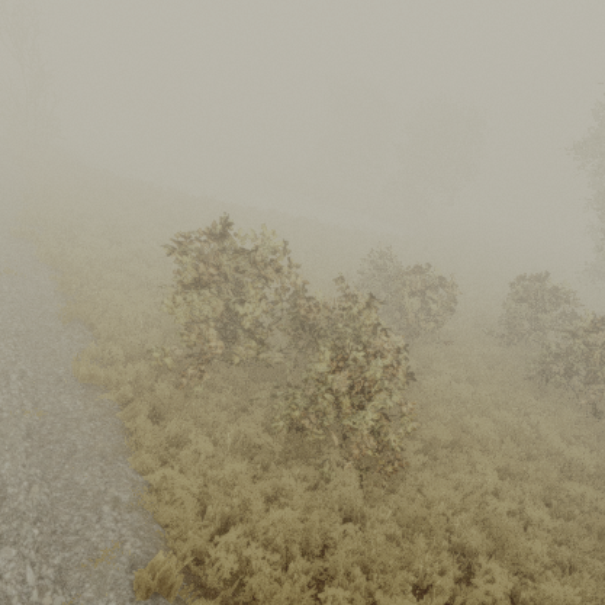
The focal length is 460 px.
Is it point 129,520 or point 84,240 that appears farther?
point 84,240

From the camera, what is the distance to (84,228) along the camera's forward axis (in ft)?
61.8

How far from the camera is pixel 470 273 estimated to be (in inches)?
1035

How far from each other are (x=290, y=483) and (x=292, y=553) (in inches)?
42.8

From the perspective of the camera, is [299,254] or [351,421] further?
[299,254]

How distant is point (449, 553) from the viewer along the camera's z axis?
20.7ft

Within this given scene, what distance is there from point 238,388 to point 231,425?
1.88m

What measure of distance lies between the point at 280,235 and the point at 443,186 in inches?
1049

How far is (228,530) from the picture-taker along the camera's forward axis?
6573mm

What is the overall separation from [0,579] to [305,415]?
15.3 ft

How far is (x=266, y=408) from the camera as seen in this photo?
9.13 metres

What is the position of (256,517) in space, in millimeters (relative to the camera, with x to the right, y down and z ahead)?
(-617, 2943, 6174)

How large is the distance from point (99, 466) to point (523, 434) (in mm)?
8300

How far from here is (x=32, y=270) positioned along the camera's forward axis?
42.8 feet

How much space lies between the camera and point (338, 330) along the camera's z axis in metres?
9.23

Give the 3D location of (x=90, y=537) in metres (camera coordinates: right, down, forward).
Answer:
(-2.47, 2.78, 5.48)

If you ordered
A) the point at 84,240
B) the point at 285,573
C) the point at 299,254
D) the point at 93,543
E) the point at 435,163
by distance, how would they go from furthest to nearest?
the point at 435,163, the point at 299,254, the point at 84,240, the point at 285,573, the point at 93,543

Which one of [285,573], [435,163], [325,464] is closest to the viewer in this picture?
[285,573]

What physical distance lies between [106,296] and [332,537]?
8.87 m

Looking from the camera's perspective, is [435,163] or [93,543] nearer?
[93,543]

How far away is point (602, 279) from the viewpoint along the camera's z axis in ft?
86.1
